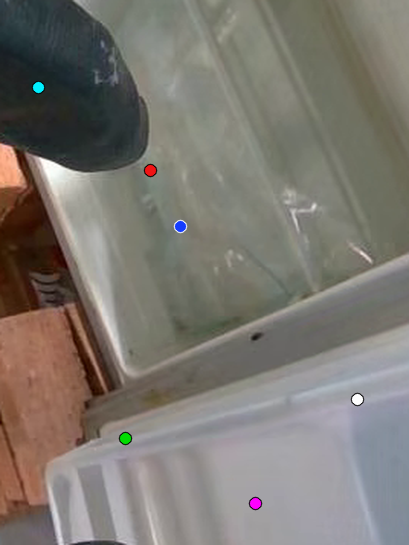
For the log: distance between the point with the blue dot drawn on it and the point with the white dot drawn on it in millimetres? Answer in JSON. {"estimate_mm": 439}
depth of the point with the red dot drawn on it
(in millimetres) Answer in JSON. {"estimate_mm": 732}
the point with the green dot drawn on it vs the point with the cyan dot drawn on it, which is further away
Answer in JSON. {"estimate": "point with the green dot drawn on it"}
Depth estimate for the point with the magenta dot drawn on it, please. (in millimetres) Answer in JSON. {"estimate_mm": 470}
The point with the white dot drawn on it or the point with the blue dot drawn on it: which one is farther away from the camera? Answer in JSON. {"estimate": "point with the blue dot drawn on it"}
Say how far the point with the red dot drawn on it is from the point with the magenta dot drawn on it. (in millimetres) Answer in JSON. {"estimate_mm": 411}
